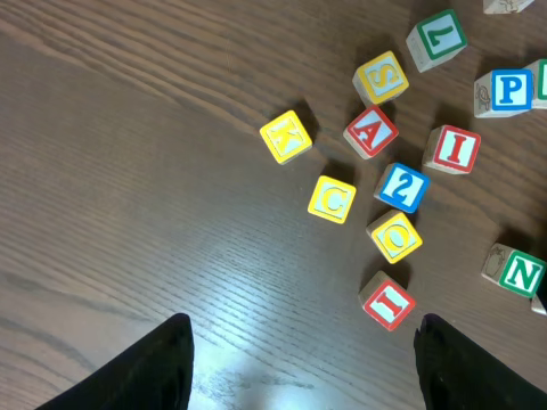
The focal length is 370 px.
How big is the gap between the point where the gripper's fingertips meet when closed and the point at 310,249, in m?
0.217

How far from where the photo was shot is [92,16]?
31.7 cm

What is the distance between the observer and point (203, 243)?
0.319 m

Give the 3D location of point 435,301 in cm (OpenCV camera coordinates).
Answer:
(13.7, 8.1, 30.2)

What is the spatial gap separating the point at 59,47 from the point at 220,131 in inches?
6.02

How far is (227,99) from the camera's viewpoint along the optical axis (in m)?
0.309

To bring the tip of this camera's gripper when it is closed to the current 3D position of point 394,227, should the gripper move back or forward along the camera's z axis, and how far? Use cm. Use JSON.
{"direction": "forward", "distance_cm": 17.7}

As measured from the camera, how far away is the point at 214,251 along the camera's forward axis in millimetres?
319

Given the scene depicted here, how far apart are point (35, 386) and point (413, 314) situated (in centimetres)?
34.0

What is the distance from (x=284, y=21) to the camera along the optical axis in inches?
11.84

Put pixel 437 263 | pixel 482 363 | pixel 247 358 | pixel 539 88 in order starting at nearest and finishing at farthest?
pixel 482 363, pixel 539 88, pixel 437 263, pixel 247 358

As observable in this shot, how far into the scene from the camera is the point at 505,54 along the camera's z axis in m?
0.283

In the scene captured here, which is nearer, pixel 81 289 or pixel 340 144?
pixel 340 144

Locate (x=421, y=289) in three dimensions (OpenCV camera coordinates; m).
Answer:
(0.124, 0.071, 0.302)

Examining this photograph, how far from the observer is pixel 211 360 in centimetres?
32.6

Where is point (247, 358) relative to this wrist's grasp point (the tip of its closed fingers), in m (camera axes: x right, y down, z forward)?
(-0.028, 0.099, 0.227)

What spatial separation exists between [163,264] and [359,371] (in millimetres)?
192

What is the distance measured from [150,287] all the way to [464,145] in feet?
0.916

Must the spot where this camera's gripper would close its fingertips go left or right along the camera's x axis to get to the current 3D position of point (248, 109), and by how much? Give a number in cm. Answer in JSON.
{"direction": "left", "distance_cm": 2.6}

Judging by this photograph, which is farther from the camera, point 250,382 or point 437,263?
point 250,382

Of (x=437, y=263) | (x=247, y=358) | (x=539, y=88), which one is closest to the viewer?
(x=539, y=88)

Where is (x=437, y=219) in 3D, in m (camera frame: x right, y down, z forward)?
(0.136, 0.012, 0.297)

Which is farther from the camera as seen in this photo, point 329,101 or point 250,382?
point 250,382

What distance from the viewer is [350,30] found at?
0.295m

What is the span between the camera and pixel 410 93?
29.3 cm

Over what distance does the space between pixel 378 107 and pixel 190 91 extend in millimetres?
155
